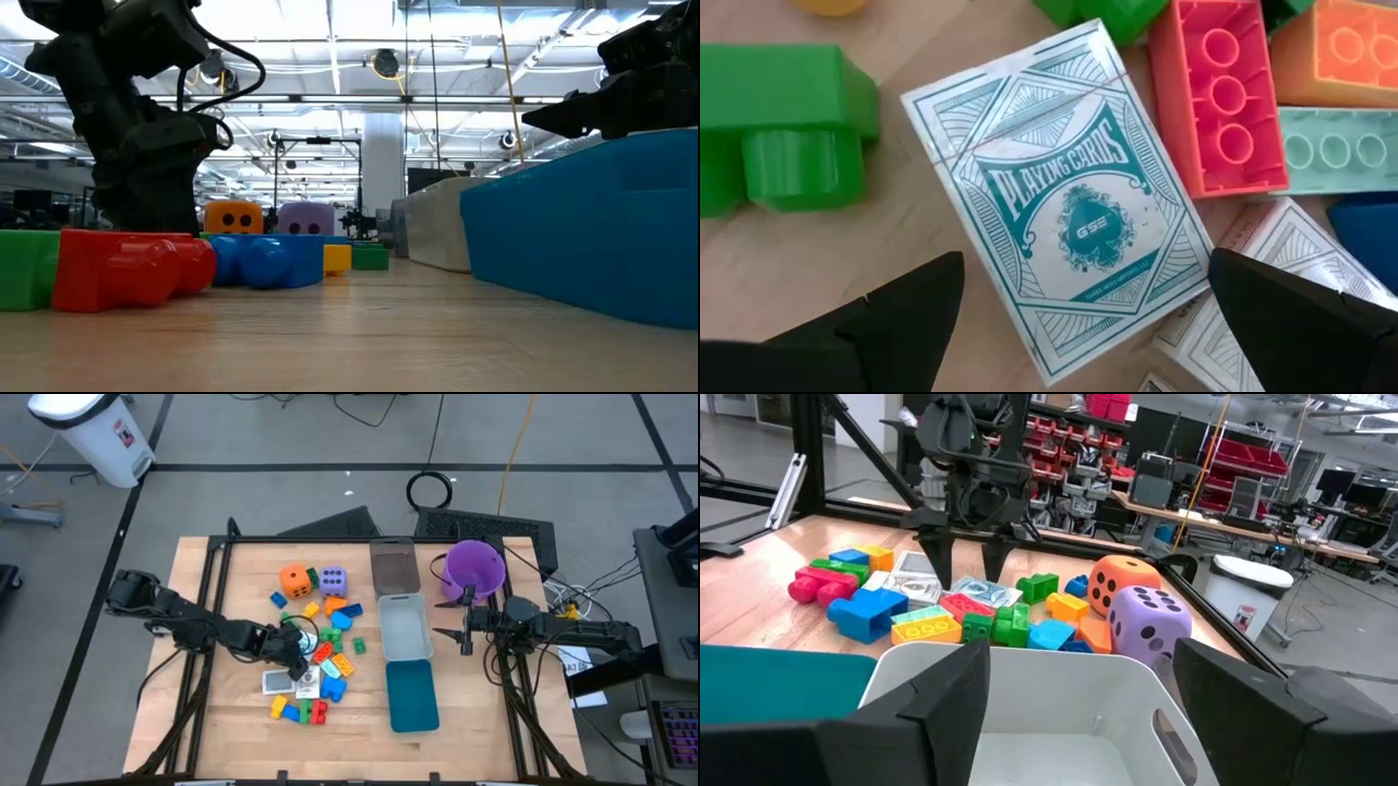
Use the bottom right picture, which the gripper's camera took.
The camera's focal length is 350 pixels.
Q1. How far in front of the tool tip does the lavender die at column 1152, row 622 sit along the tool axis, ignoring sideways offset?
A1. Around 0.250 m forward.

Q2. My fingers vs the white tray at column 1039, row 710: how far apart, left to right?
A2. 0.019 m left.

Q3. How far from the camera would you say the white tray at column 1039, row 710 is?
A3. Looks like 0.283 m.

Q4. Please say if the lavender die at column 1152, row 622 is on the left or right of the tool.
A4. Looks like right.

